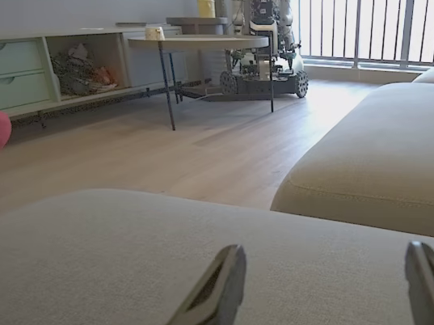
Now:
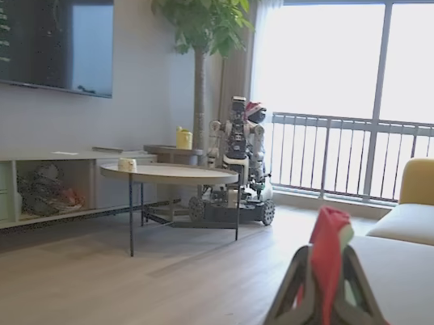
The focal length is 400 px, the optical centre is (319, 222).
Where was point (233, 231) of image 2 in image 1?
[268, 103]
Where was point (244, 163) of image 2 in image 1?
[272, 29]
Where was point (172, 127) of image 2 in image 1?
out of view
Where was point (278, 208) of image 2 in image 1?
[311, 81]
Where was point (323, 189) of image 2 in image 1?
[357, 57]
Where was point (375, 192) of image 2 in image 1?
[414, 56]
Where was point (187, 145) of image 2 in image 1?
[211, 14]
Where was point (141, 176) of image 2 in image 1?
[171, 44]
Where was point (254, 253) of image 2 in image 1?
[292, 122]
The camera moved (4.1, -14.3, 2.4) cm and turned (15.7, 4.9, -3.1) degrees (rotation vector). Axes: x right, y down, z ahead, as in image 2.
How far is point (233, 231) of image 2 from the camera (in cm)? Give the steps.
In image 1: (268, 103)
Lens distortion: small
Corrected for the turn = (268, 103) rotated by (-15.7, -4.9, 3.1) degrees = (239, 212)
Disparity in y = 212 - 231 = -19 px
Pixels from centre = 212 - 222 = -10 px
Depth = (focal length * move down - pixels from centre * move ahead) / disparity = (400 * (-14.3) - (-10) * 2.4) / (-19) = (-5720 - (-24)) / (-19) = -5696 / (-19) = 299.8 cm
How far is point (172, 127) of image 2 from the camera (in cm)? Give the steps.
In image 1: out of view, so can't triangulate
Estimated depth ≈ 360.4 cm
